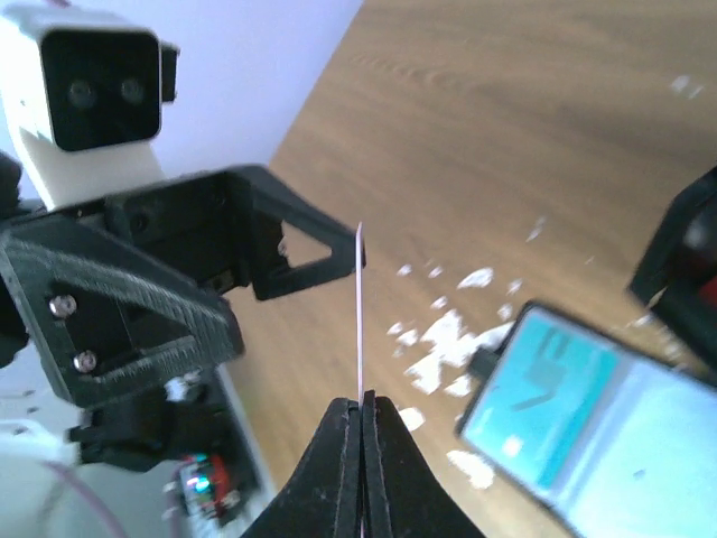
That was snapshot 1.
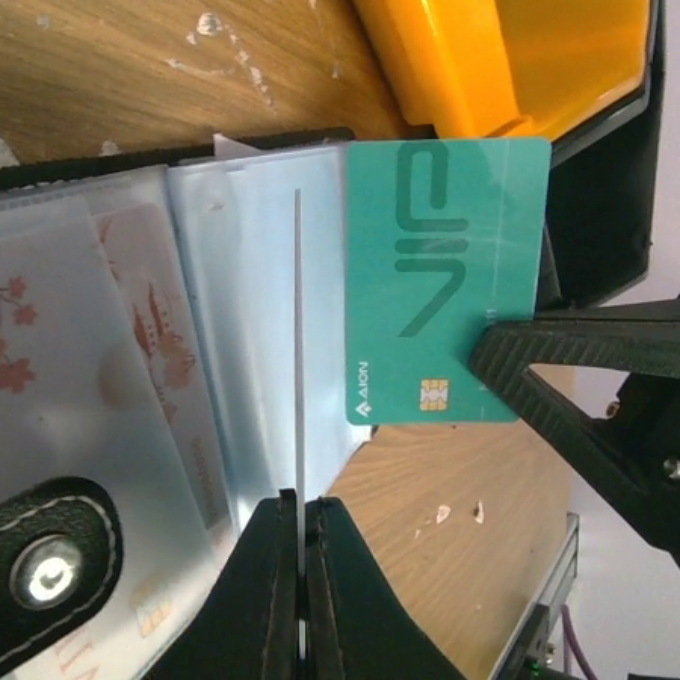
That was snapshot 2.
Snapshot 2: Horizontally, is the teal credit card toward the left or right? right
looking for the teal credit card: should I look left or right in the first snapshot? right
